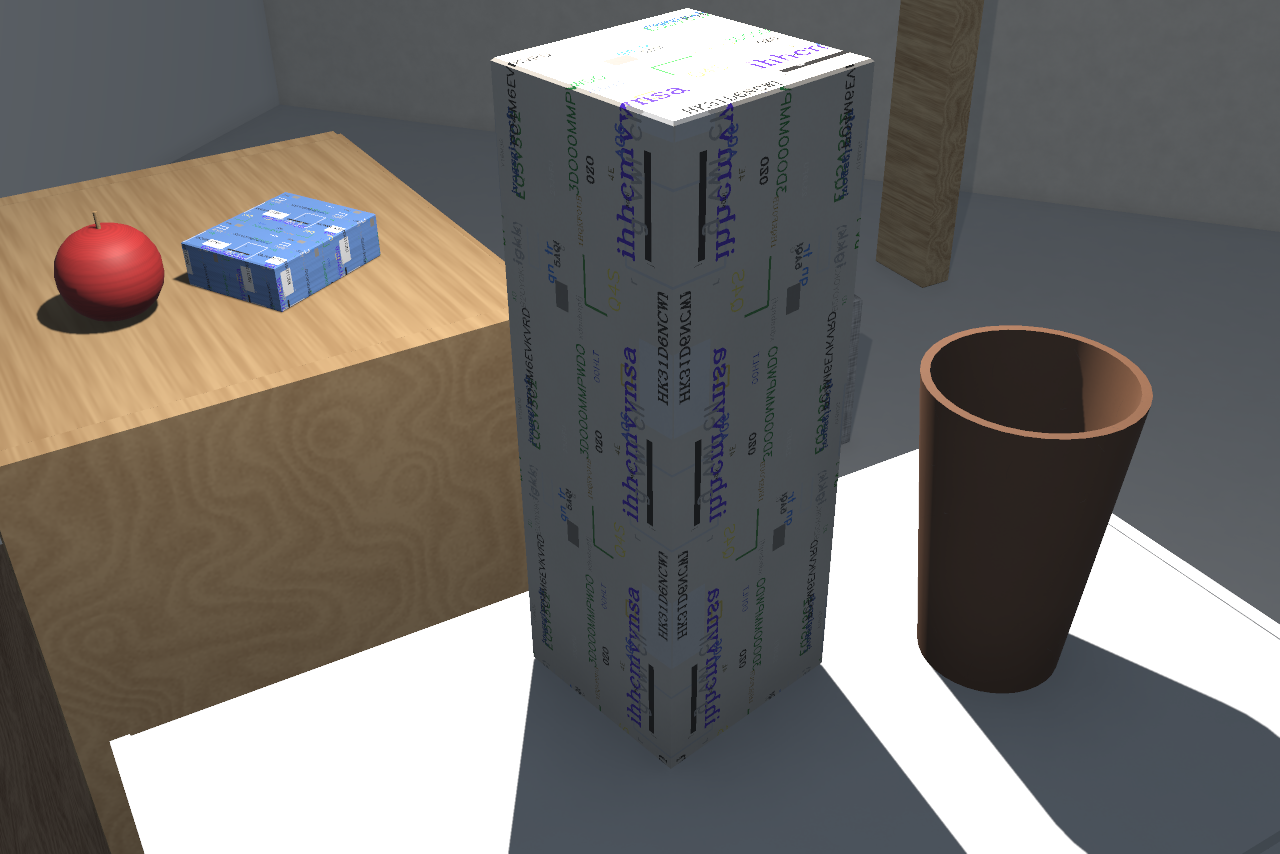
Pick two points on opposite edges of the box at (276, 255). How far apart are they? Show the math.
Actual size ~ 10.9 cm
Opposite edges: (206, 289), (366, 212)
Size in pixels = sqrt((366 - 206)**2 + (289 - 212)**2) = 178 px
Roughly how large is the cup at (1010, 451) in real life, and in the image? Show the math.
Actual size ~ 11.9 cm
Opposite edges: (933, 667), (1055, 330)
Size in pixels = sqrt((1055 - 933)**2 + (667 - 330)**2) = 358 px
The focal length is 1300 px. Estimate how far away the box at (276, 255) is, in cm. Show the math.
Depth = focal length * actual size / size in pixels = 1300 * 10.9 / 178 = 79.6 cm
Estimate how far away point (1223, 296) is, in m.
3.562
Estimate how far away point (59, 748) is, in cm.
126.6
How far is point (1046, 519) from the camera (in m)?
0.382
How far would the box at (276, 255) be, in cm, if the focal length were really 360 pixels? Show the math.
Depth = focal length * actual size / size in pixels = 360 * 10.9 / 178 = 22.0 cm
